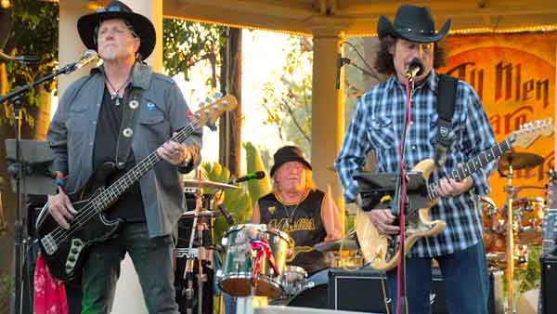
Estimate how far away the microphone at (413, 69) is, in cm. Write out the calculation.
Edges: (414, 58), (414, 77)
Actual span across the view ≈ 10.4 cm
Span in the image = 77 − 58 = 19 px
Focal length ≈ 1500 px
Distance = focal length × actual span ÷ span in the image = 1500 × 10.4 ÷ 19 = 821.1 cm
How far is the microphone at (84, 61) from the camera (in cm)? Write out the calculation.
Edges: (74, 65), (97, 53)
Actual span across the view ≈ 16.7 cm
Span in the image = √((97 − 74)² + (65 − 53)²) = 26 px
Distance = focal length × actual span ÷ span in the image = 1500 × 16.7 ÷ 26 = 963.5 cm
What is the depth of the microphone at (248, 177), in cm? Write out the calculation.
Edges: (231, 181), (265, 176)
Actual span across the view ≈ 29.1 cm
Span in the image = √((265 − 231)² + (181 − 176)²) = 34 px
Distance = focal length × actual span ÷ span in the image = 1500 × 29.1 ÷ 34 = 1283.8 cm
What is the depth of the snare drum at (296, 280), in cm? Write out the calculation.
Edges: (292, 265), (292, 294)
Actual span across the view ≈ 22.4 cm
Span in the image = 294 − 265 = 29 px
Distance = focal length × actual span ÷ span in the image = 1500 × 22.4 ÷ 29 = 1158.6 cm
